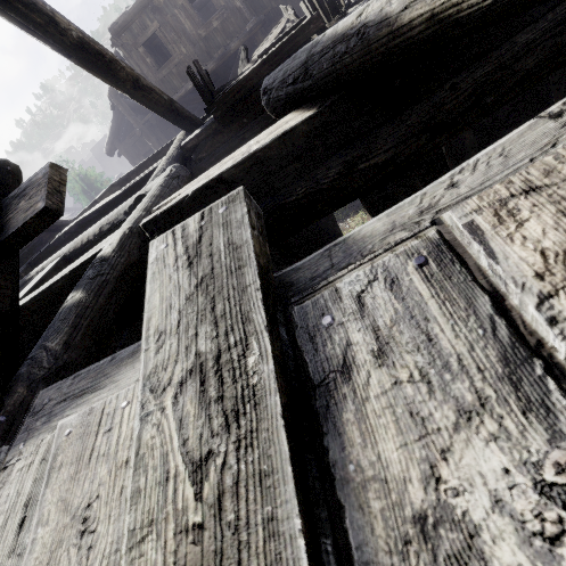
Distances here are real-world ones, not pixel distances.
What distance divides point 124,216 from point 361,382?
5.36 metres

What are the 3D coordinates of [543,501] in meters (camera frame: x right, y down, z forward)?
(0.40, 0.34, 0.53)

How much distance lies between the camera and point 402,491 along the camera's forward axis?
0.64m

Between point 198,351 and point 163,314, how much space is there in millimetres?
266

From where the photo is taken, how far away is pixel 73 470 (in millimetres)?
1135

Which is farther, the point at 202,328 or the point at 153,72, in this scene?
the point at 153,72

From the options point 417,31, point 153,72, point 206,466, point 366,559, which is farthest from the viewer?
point 153,72

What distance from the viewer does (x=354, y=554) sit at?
0.62 m

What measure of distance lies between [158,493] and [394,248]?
868mm

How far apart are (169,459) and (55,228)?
10466 mm

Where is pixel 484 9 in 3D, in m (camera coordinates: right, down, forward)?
(1.00, -1.34, 1.93)

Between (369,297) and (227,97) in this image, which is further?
(227,97)

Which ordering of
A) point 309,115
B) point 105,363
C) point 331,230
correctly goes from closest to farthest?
point 105,363, point 309,115, point 331,230

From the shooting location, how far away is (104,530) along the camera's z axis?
0.91m

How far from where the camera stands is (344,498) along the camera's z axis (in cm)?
69

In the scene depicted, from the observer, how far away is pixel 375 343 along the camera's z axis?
2.85 feet

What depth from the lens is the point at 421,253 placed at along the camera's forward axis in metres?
0.96

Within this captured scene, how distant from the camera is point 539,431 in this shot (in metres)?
0.59

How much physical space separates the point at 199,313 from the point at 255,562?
0.70m

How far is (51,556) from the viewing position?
0.97m

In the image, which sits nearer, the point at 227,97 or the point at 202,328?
the point at 202,328

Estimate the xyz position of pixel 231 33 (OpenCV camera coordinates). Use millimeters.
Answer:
(-1966, -9465, 14897)

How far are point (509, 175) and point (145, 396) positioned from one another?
4.05 feet
